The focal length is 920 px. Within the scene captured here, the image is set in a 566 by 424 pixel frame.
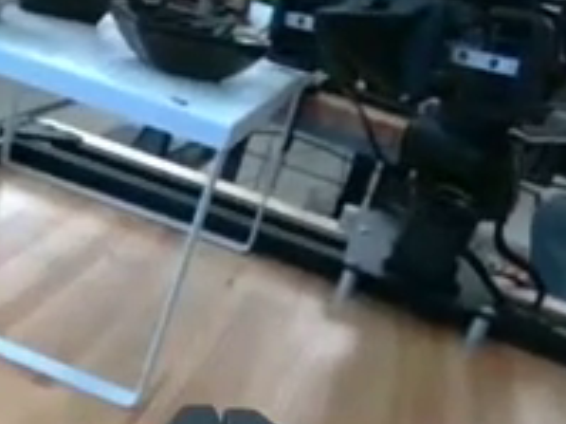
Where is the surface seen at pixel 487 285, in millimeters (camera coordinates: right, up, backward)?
(159, -60, -762)

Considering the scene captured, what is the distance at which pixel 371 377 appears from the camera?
60.4cm

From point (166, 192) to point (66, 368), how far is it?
0.322 m

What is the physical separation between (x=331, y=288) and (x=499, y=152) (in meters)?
0.160

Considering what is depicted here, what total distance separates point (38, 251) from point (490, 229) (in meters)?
0.369

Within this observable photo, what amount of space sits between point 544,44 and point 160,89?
0.231 m

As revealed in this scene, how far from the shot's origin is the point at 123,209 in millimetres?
758

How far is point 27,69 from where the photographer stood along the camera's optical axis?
427mm

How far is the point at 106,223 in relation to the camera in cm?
71.4

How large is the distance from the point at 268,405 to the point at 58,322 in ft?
0.429

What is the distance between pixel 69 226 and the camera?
0.681 meters

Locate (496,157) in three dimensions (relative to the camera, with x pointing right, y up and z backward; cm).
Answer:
(15.3, 3.8, -71.2)

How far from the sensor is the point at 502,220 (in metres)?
0.741

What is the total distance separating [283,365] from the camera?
0.573m

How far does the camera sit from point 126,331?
54.3cm

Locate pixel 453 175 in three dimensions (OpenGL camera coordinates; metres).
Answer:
(0.125, 0.026, -0.727)

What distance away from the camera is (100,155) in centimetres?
82.0

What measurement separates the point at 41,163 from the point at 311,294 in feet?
0.859
